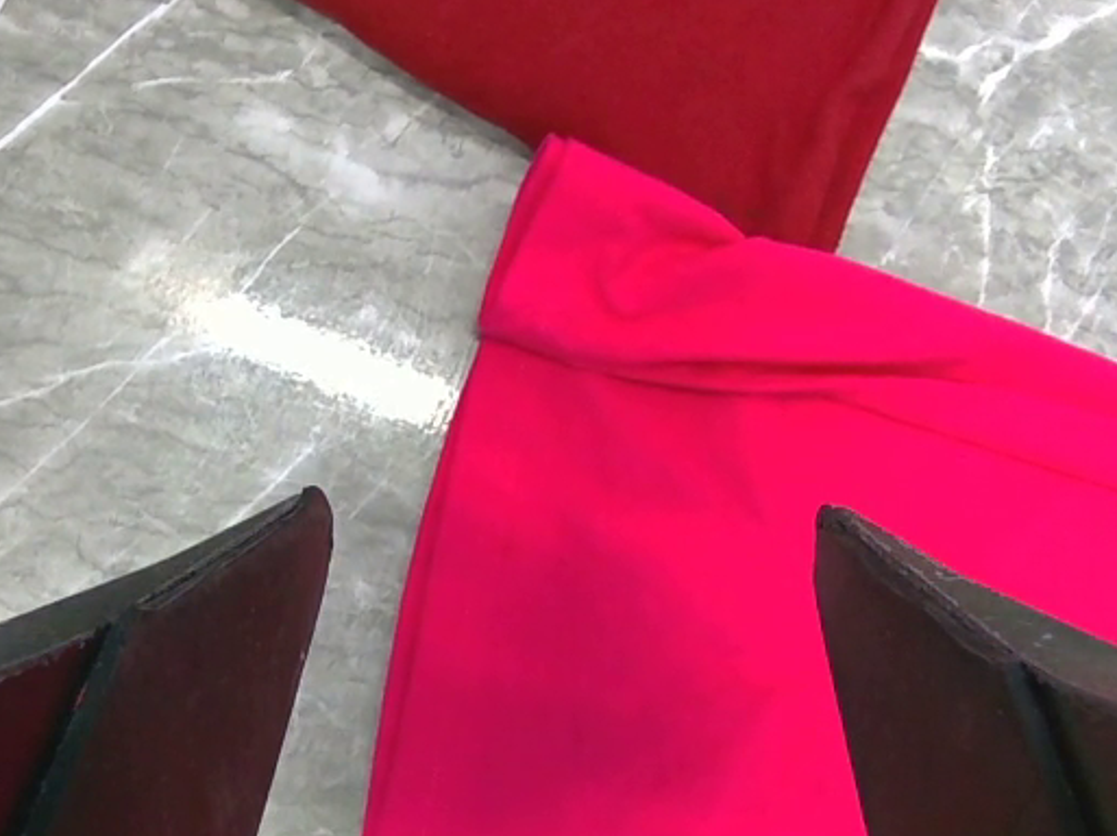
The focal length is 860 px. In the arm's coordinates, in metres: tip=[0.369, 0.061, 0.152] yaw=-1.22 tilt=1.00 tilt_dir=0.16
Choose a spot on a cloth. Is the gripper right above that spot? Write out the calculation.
Cloth: at (721, 38)
Spot straight below the gripper: (465, 508)
Error right in the image: about 0.077 m
Error up in the image: about 0.159 m
Image right, in the arm's axes = (cos(yaw), sin(yaw)) = (cos(-1.22), sin(-1.22)) = (0.344, -0.939)
Image up, in the arm's axes = (-sin(yaw), cos(yaw)) = (0.939, 0.344)
Move = error right * image right + error up * image up = 0.077 * (0.344, -0.939) + 0.159 * (0.939, 0.344) = (0.176, -0.018) m
New position = tip + move = (0.369, 0.061) + (0.176, -0.018) = (0.545, 0.043) m
Distance to move = sqrt(0.176^2 + (-0.018)^2) = 0.177 m
Lined up (within 0.02 m)? 0.177 >= 0.02, so no
